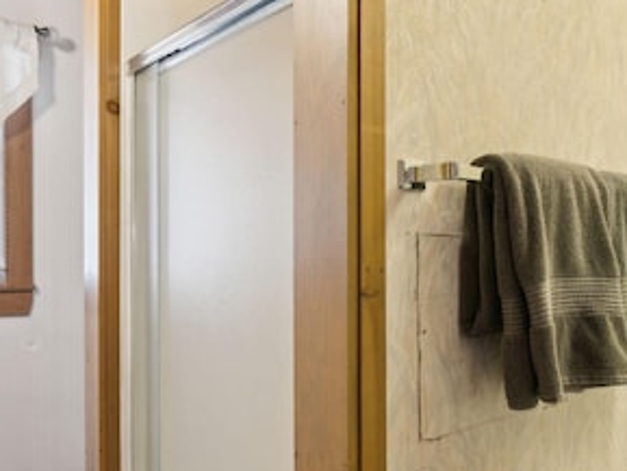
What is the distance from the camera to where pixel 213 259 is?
138cm

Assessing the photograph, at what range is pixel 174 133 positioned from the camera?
1.54 m

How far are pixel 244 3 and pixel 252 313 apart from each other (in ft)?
1.93

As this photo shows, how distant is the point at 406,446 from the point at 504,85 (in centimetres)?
62

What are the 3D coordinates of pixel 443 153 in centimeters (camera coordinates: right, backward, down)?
(21, -99, -13)

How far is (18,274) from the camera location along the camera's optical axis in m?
2.50

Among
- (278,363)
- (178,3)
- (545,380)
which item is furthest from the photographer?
(178,3)

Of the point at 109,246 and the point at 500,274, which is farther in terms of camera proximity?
the point at 109,246

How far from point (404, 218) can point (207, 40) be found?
69 cm

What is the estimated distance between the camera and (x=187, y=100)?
149cm

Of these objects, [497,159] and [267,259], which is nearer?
[497,159]

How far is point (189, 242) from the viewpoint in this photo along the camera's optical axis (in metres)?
1.47

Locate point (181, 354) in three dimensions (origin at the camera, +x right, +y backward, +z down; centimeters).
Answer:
(-29, -150, 28)

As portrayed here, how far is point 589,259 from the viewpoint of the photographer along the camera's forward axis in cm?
100

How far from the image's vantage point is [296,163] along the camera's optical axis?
989mm

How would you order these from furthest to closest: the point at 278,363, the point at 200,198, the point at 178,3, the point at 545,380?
the point at 178,3
the point at 200,198
the point at 278,363
the point at 545,380

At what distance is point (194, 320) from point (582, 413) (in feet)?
2.79

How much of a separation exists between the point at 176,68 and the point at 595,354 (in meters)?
1.10

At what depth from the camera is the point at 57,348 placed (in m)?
2.56

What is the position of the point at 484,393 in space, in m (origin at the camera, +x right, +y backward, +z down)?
(0.29, -1.04, 0.27)

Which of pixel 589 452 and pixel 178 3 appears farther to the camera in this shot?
pixel 178 3

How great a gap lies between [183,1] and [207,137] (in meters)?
0.52

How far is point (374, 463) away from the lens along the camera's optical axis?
2.91 ft
